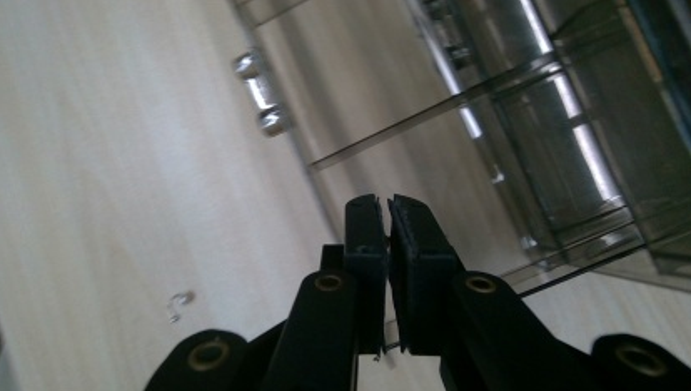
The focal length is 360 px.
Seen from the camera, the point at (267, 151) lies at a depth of 18.8 centimeters.
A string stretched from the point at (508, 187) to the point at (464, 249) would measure 3.8 centimeters.
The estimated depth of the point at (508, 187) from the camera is 18.3 centimeters.
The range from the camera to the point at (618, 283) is 18.1 centimeters.
